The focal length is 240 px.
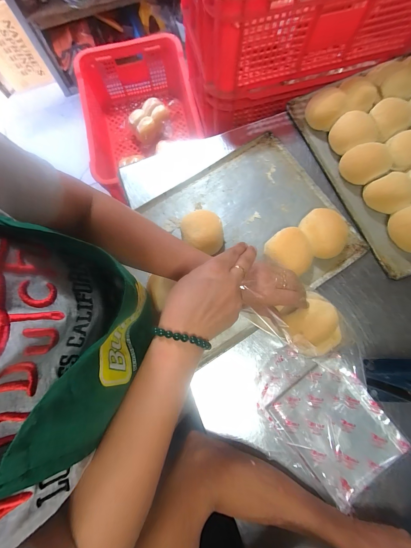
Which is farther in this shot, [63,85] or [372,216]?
[63,85]

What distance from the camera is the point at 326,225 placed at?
446 mm

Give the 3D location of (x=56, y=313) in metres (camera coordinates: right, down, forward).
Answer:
(-0.114, 0.030, 0.182)

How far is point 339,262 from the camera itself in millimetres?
472

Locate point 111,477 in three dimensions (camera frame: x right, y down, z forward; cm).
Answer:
(-8.0, 17.3, 20.3)

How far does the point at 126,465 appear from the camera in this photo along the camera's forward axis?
20.8 centimetres

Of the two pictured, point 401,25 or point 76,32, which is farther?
point 76,32

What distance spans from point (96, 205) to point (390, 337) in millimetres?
552

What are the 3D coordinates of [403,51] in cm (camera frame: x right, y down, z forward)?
(49.2, -55.3, 59.5)

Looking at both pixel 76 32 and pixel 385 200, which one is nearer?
pixel 385 200

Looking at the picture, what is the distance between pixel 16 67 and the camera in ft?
4.514

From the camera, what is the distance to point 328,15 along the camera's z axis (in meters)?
0.472

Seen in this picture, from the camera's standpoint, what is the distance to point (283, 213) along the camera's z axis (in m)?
0.497

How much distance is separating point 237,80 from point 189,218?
375 mm

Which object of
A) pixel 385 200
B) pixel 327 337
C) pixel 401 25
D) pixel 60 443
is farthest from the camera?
pixel 401 25

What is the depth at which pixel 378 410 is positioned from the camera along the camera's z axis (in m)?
0.418

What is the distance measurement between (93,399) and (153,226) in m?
0.212

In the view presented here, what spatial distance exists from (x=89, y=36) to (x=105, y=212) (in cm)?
160.5

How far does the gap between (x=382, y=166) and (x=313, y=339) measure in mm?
384

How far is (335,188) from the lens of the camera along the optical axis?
0.509 m

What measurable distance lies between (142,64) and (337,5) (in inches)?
27.46

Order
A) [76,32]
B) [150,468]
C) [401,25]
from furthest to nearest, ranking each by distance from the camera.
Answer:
[76,32] > [401,25] > [150,468]

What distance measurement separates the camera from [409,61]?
1.768 ft
